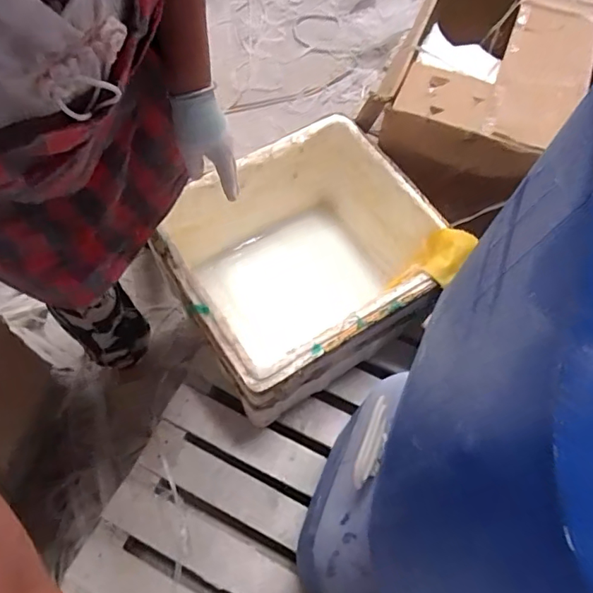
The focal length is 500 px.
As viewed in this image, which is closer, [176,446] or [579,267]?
[579,267]

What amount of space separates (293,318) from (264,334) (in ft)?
0.224

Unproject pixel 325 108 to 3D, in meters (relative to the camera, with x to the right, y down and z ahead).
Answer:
(0.080, -0.515, 1.369)

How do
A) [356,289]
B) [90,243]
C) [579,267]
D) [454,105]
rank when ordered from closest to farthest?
[579,267]
[90,243]
[454,105]
[356,289]

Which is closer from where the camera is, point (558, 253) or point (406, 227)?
point (558, 253)

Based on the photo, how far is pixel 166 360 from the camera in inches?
42.39

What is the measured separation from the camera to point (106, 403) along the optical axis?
3.278ft

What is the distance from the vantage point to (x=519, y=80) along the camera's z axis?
841 mm

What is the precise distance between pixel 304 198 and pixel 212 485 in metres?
0.573

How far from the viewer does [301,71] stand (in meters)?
1.381

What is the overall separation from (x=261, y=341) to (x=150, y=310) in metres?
0.282

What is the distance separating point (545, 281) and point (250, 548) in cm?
82.8

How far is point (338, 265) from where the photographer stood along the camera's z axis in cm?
103.1

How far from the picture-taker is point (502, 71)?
2.817 ft

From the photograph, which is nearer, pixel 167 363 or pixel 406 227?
pixel 406 227

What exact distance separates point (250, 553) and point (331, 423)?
0.870 feet

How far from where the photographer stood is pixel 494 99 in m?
0.823

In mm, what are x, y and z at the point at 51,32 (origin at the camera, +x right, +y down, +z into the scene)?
(-116, -125, 238)

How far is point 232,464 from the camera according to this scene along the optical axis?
3.052ft

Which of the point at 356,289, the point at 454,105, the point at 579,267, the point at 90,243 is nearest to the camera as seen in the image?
the point at 579,267

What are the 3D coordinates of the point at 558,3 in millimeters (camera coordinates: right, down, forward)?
(467, -523, 895)

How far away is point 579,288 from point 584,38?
3.041 ft

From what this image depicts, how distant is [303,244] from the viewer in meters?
1.038
